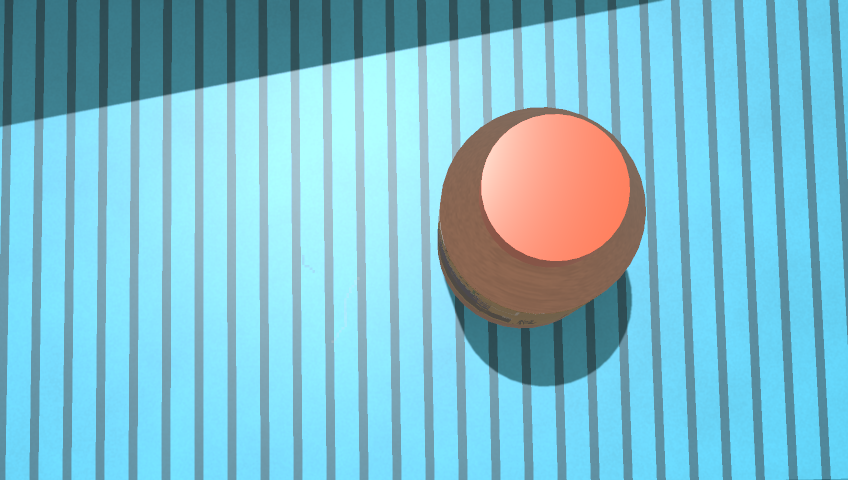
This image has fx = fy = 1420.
Tell me if the spot at column 531, row 259 is farther away than the spot at column 189, row 410. no
What depth would a depth sensor at the camera report for the bottle near column 538, row 216? Use mm. 285 millimetres
What's the spatial distance between the spot at column 189, row 410 and the spot at column 543, row 120? Use mm. 143 millimetres
